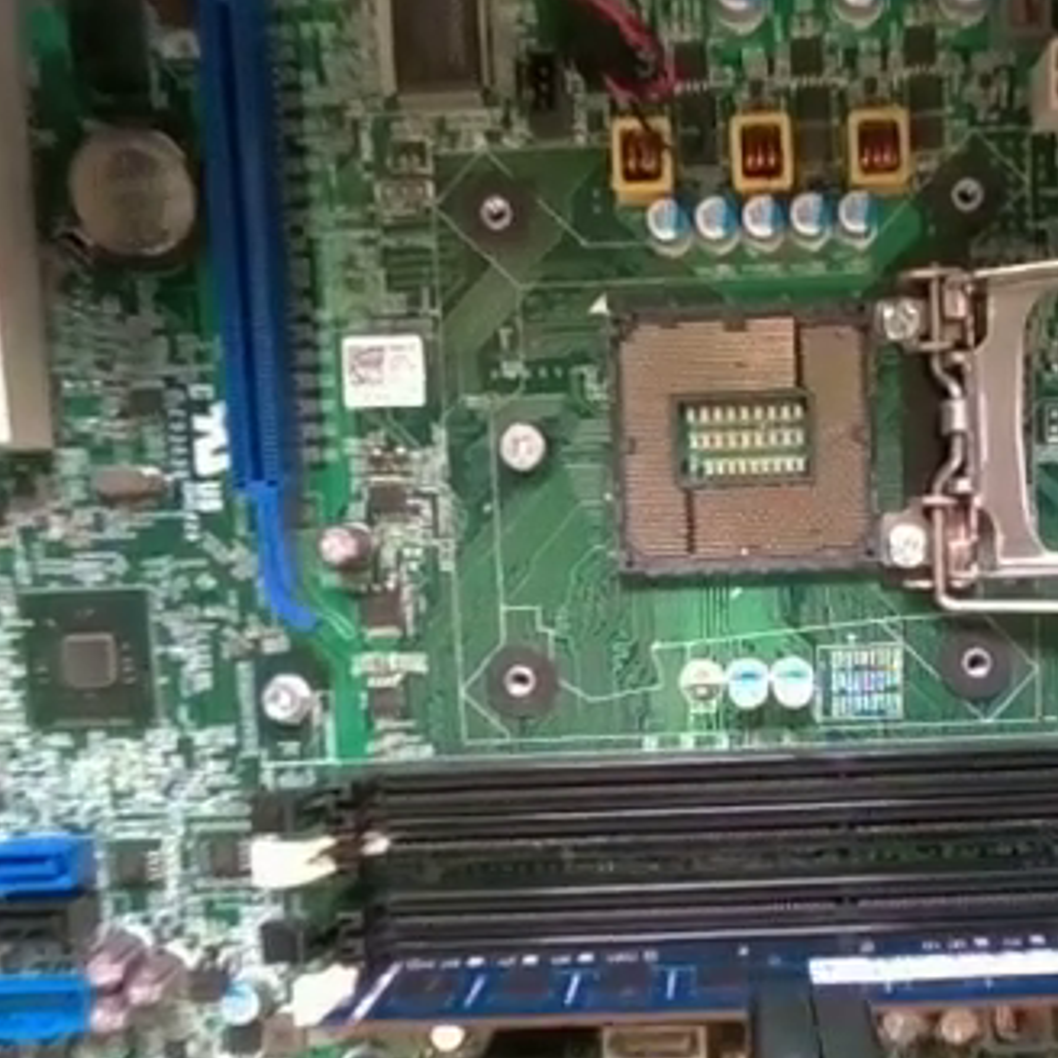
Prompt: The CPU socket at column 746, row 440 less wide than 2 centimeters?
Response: No

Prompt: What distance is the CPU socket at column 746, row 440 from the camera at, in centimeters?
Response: 20.6

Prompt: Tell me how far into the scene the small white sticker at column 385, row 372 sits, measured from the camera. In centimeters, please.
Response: 20.6

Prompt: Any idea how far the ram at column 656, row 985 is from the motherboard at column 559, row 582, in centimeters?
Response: 6.6

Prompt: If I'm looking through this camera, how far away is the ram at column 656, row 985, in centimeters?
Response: 19.7

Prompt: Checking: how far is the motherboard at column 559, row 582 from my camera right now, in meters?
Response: 0.209

